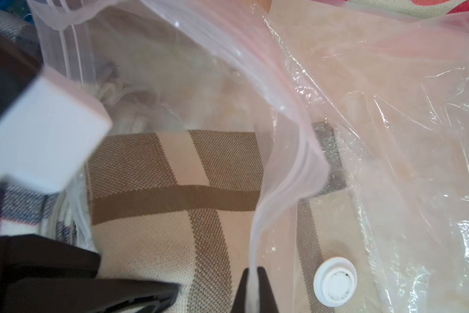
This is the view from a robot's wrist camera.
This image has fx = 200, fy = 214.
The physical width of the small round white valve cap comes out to 54 mm.
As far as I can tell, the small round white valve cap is 256 mm from the camera.
